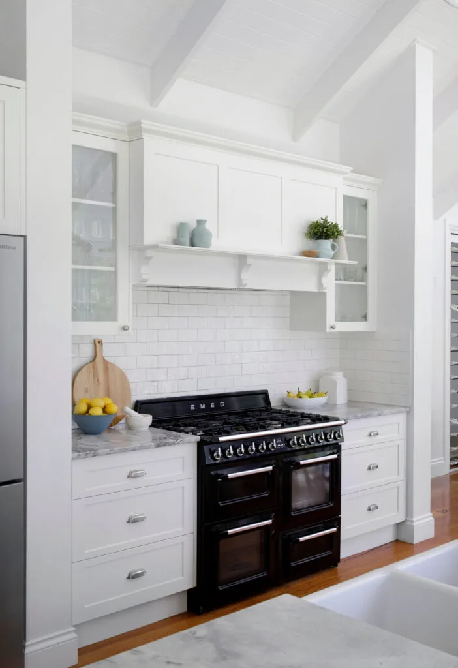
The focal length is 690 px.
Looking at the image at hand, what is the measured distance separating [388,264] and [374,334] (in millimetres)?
543

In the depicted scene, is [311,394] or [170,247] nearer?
[170,247]

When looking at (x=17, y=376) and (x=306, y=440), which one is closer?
(x=17, y=376)

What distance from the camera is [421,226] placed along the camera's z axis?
5.08 meters

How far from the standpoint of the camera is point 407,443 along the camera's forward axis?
5.09 meters

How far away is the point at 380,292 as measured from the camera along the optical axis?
207 inches

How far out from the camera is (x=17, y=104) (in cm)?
298

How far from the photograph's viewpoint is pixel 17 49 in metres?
3.08

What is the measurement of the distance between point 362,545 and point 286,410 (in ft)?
3.60

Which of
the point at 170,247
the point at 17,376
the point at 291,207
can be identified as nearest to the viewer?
the point at 17,376

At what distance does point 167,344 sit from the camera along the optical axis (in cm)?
439

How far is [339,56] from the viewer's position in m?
4.71

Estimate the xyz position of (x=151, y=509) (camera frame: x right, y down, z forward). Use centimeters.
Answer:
(-40, 91, 353)

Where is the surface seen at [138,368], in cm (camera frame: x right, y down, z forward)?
(-56, 21, 423)

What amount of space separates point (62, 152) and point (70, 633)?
221cm

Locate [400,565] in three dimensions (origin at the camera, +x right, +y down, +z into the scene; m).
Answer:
(0.56, 0.76, 2.24)

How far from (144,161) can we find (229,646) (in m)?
2.91

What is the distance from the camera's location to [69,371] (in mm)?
3166

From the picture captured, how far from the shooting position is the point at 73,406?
386 cm

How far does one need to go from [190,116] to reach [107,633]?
3104 millimetres

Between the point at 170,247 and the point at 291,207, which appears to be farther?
the point at 291,207

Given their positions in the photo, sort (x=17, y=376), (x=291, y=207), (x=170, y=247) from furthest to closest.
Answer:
(x=291, y=207), (x=170, y=247), (x=17, y=376)

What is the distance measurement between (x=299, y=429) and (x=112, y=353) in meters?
1.22
